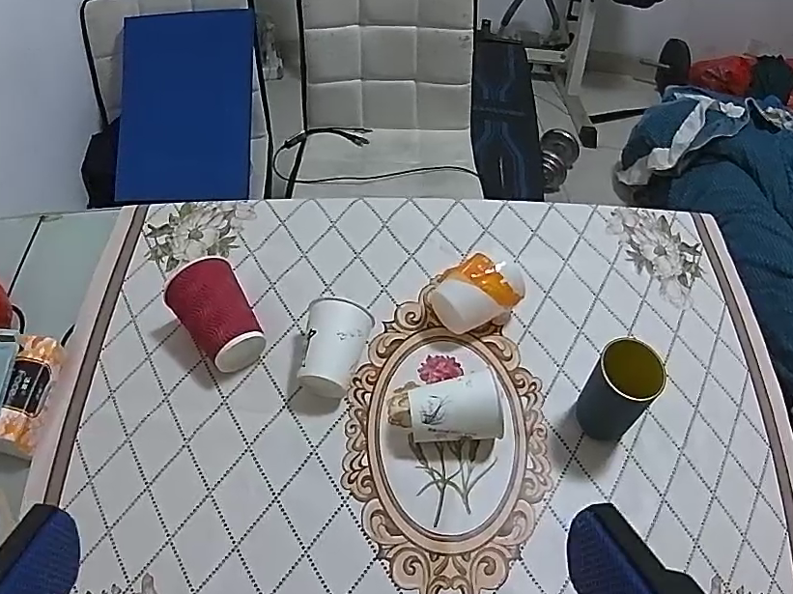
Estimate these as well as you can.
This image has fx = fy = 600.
If the red ribbed paper cup @ (208, 298) were nudged slightly leftward in the image, would it get farther sideways from the plain white paper cup @ (336, 325)?

yes

Tallying items from right to left across the image, does the plain white paper cup @ (336, 325) get tallied before the red ribbed paper cup @ (208, 298)?

yes

